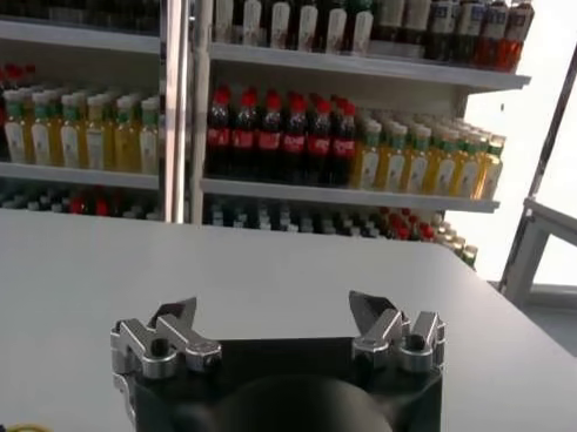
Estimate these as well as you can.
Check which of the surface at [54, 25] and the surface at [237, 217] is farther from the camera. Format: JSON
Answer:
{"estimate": "surface at [237, 217]"}
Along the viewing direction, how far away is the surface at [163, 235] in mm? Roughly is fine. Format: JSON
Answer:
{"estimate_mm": 519}
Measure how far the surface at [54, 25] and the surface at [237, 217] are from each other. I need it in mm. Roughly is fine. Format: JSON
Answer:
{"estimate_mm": 718}
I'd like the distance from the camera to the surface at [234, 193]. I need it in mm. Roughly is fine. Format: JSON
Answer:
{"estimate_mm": 1081}
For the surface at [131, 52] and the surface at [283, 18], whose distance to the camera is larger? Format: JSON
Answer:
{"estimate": "surface at [131, 52]"}
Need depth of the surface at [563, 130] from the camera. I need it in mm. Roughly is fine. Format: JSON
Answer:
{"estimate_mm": 1719}
